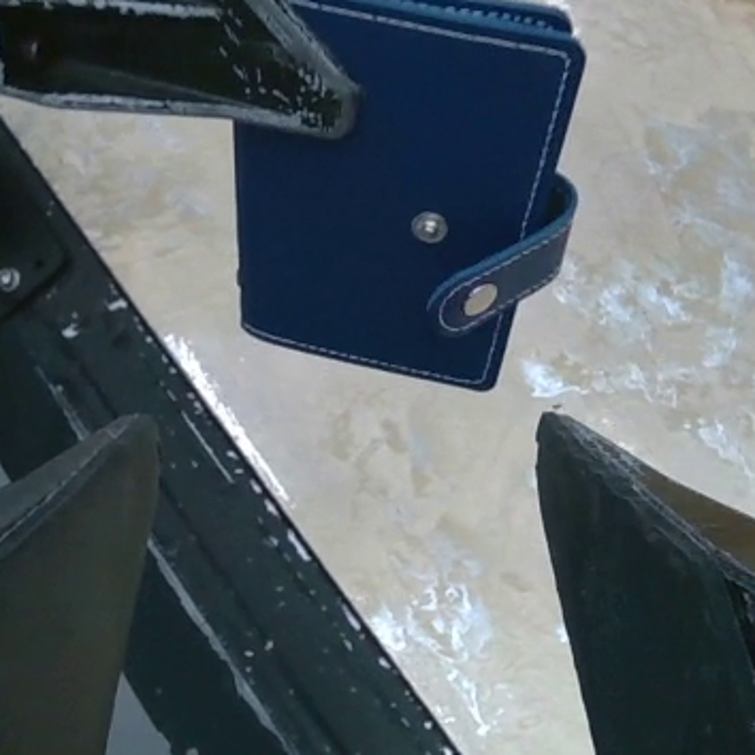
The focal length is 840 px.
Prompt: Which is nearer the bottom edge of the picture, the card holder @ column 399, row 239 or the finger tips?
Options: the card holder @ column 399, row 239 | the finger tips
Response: the finger tips

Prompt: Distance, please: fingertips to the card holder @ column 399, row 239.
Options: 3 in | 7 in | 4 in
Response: 3 in

